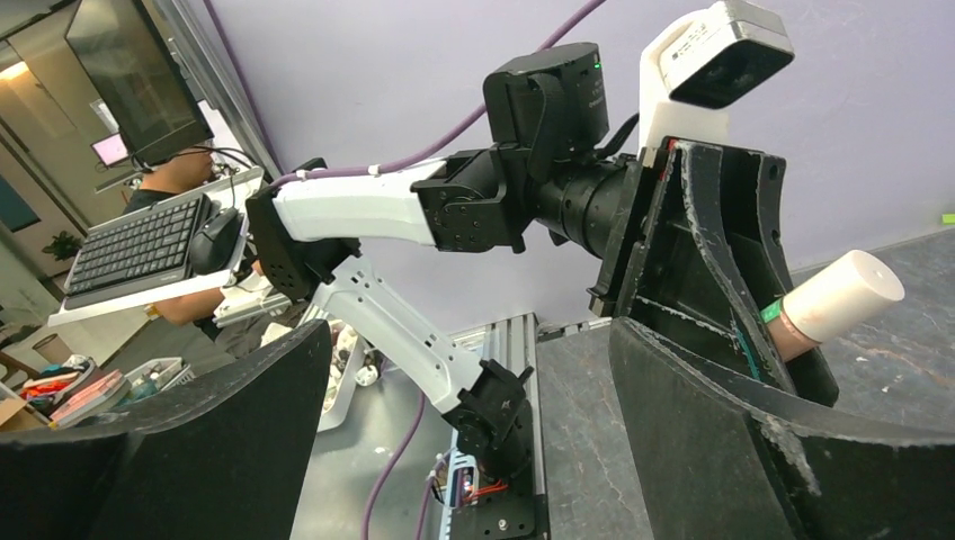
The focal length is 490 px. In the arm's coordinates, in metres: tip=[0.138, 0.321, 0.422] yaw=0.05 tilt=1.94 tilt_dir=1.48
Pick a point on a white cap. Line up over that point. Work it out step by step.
White cap: pixel (857, 287)
Going straight down, the gripper lands: below the picture
Gap right in the picture ~ 0.129 m
Gap up in the picture ~ 0.026 m
Picture right, in the arm's axes = (cos(yaw), sin(yaw)) = (cos(0.05), sin(0.05)) = (0.999, 0.050)
Picture up, in the arm's axes = (-sin(yaw), cos(yaw)) = (-0.050, 0.999)
Move = gap right * picture right + gap up * picture up = 0.129 * (0.999, 0.050) + 0.026 * (-0.050, 0.999) = (0.128, 0.032) m
New position = tip + move = (0.138, 0.321) + (0.128, 0.032) = (0.266, 0.353) m
Distance to move = sqrt(0.128**2 + 0.032**2) = 0.132 m
Lined up to begin with (within 0.02 m)? 0.132 >= 0.02, so no
